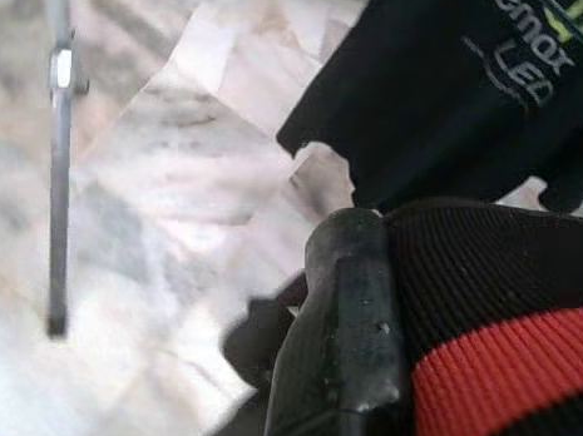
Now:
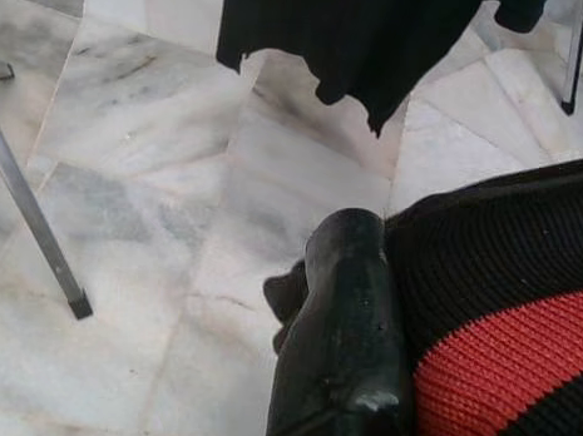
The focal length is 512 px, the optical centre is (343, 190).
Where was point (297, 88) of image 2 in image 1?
[330, 190]
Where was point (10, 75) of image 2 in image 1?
[86, 90]
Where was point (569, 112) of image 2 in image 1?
hidden
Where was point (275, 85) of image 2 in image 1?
[310, 181]
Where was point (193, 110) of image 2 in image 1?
[231, 177]
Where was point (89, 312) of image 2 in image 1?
[62, 334]
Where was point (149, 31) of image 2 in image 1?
[218, 95]
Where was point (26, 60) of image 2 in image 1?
[104, 82]
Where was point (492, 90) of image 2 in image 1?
hidden
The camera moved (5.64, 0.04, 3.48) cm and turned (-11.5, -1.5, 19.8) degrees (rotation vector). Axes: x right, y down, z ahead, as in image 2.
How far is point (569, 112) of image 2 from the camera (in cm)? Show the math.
Same point in image 1: hidden, so can't triangulate
Depth by eye ≈ 124.7 cm
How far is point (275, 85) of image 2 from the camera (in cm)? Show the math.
Same point in image 1: (310, 181)
Lens distortion: small
Without the rotation = (310, 181) rotated by (11.5, 1.5, -19.8) degrees = (304, 88)
Disparity in x = 304 − 275 = 29 px
Pixels from centre = 304 − 343 = -39 px
Depth = (focal length × move right − pixels from centre × move ahead) / disparity = (512 × 5.64 − (-39) × 3.48) / 29 = (2887.68 − (-135.72)) / 29 = 3023.4 / 29 = 104.3 cm
